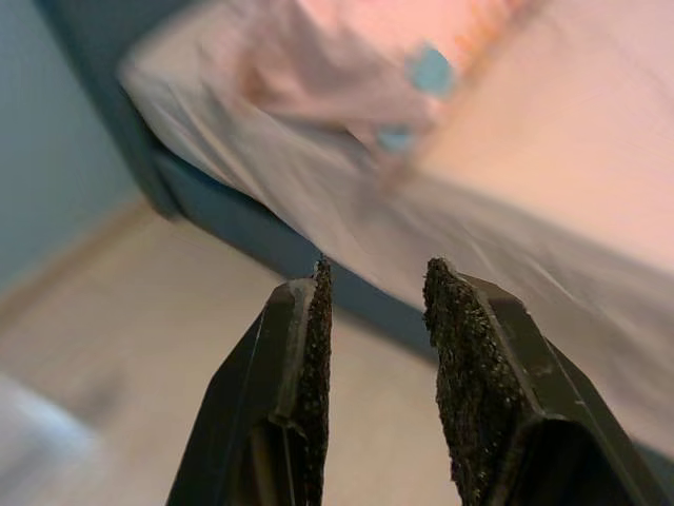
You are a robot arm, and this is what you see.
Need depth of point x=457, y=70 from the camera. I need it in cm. The depth is 45.7 cm.
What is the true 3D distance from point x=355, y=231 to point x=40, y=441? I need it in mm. That's roughly 713 mm.
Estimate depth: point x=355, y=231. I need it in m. The camera is 0.599 m from point x=355, y=231.
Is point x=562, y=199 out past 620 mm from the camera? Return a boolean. false
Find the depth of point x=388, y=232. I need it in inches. Its depth is about 22.1 in.
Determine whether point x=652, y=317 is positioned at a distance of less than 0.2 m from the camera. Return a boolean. false
